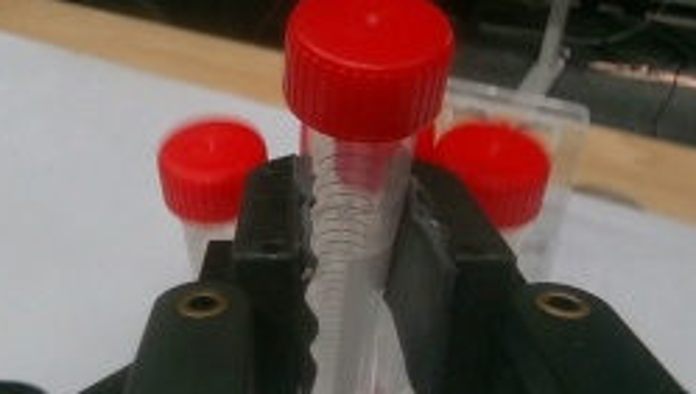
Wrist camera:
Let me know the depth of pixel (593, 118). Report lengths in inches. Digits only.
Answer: 58.6
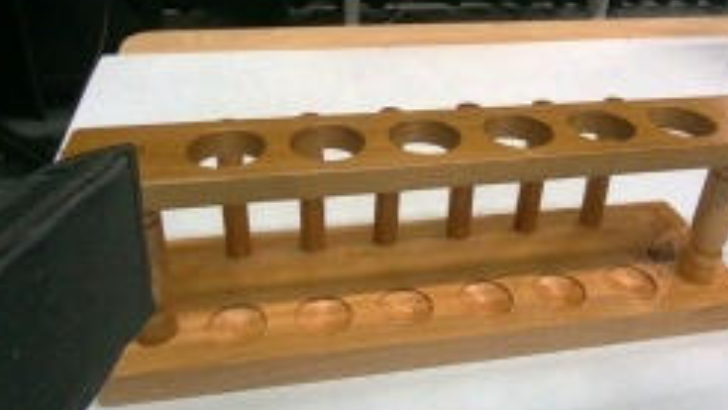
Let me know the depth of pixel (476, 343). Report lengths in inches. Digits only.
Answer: 9.2
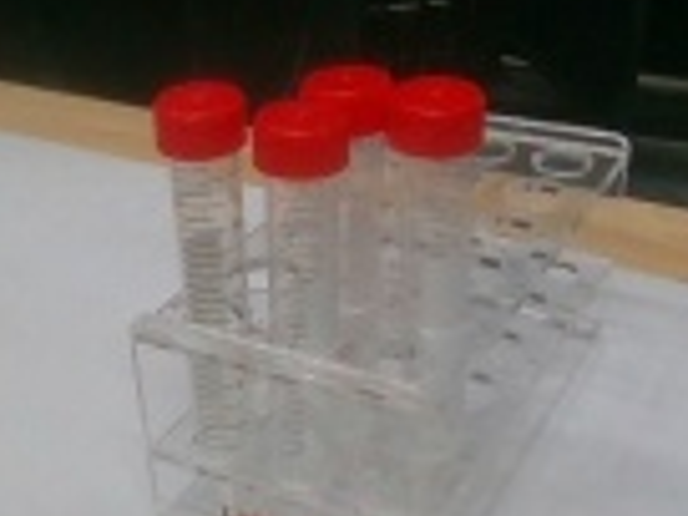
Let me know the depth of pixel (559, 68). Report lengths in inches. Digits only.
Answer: 77.9
